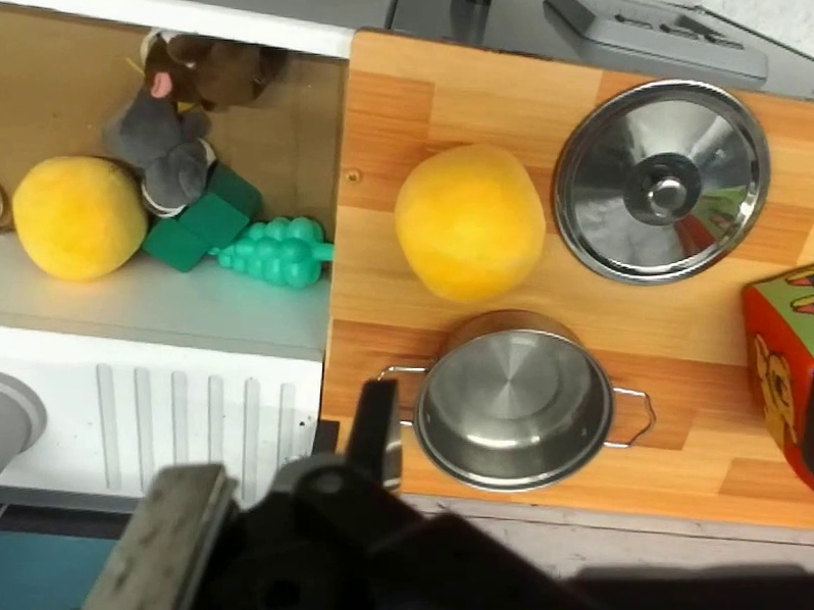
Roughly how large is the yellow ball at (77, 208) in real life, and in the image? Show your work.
Actual size ≈ 6.6 cm
Endpoints: (61, 156), (100, 278)
Size in the image = √((100 − 61)² + (278 − 156)²) = 128 px
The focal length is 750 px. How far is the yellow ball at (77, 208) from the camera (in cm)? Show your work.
Distance from the camera = focal length × actual size / size in the image = 750 × 6.6 / 128 = 38.7 cm
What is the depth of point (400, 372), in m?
0.36
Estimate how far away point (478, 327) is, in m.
0.36
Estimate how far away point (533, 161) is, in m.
0.33
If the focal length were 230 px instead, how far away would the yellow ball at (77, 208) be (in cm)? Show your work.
Distance from the camera = focal length × actual size / size in the image = 230 × 6.6 / 128 = 11.9 cm
